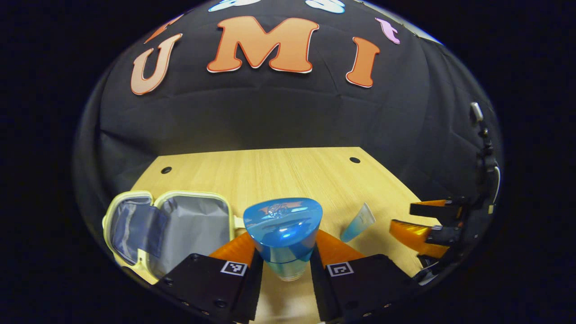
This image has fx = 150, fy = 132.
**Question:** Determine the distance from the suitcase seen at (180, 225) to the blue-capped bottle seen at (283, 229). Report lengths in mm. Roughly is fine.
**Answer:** 359 millimetres

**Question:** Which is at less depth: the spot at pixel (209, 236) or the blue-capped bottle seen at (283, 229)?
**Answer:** The blue-capped bottle seen at (283, 229)

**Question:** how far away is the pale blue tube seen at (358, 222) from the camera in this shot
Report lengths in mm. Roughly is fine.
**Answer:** 240 millimetres

